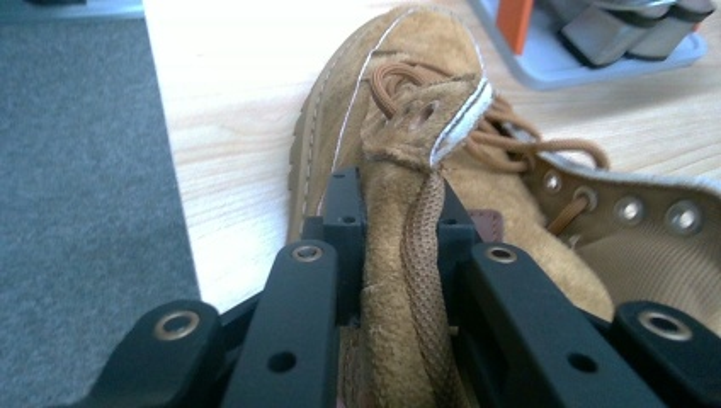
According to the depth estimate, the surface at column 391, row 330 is 3.0 in from the camera.
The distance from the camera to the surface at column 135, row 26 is 39.2 in.
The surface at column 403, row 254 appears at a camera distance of 3.3 in.
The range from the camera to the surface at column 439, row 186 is 3.7 in.
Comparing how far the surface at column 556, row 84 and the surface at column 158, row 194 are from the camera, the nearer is the surface at column 556, row 84.
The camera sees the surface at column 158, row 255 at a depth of 30.8 in.
